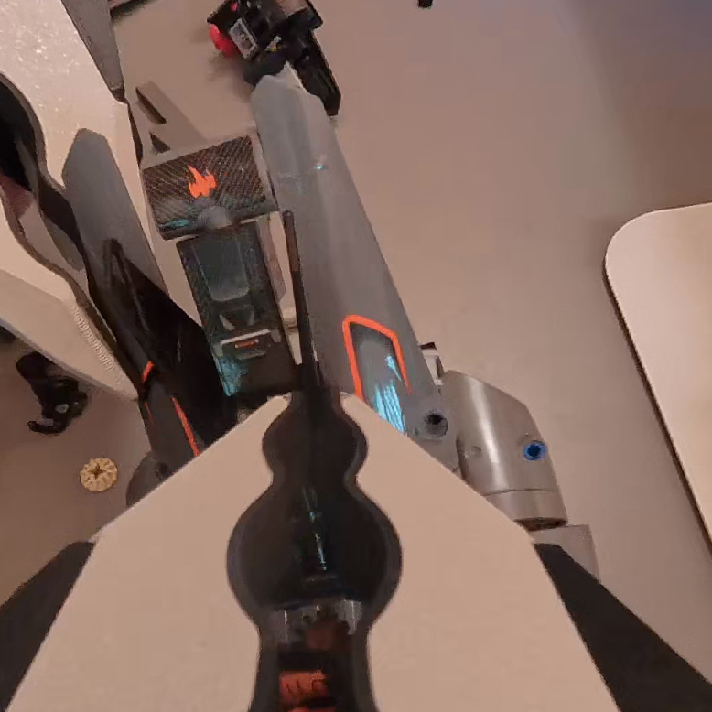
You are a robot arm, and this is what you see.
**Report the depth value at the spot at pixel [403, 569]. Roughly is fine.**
0.09 meters

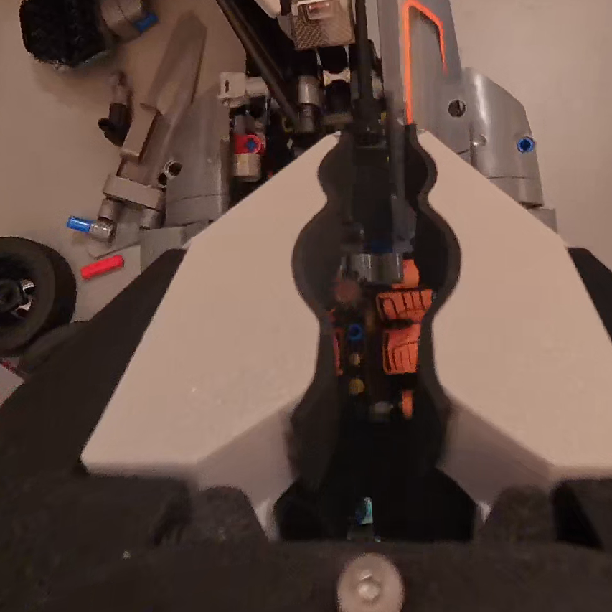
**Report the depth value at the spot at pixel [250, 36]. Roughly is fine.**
0.14 meters

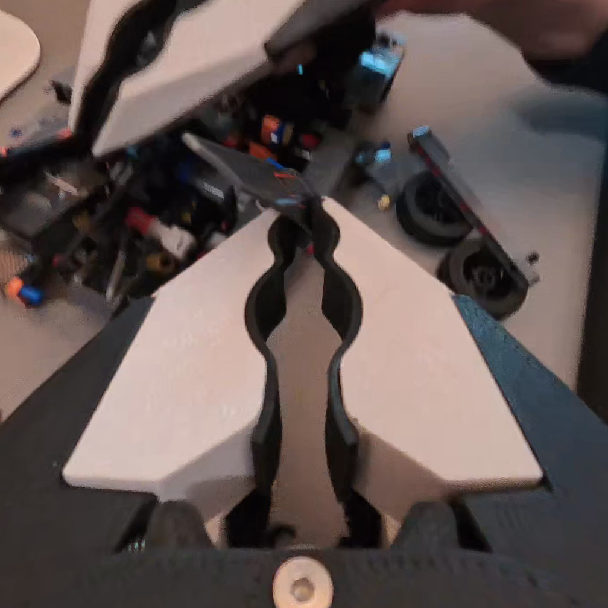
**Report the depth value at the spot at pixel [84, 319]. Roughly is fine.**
0.21 meters

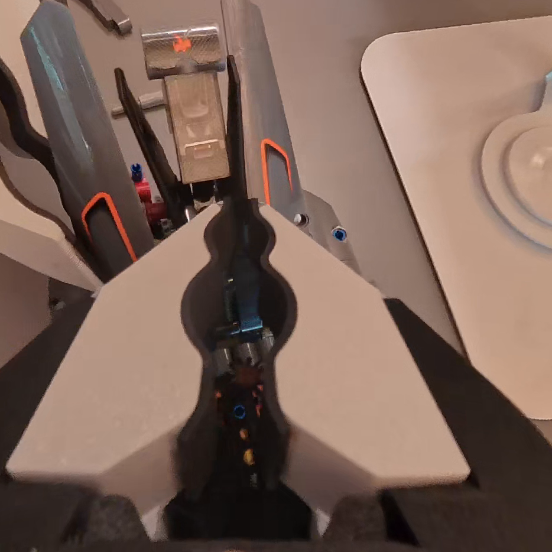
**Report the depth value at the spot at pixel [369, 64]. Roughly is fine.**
0.28 meters

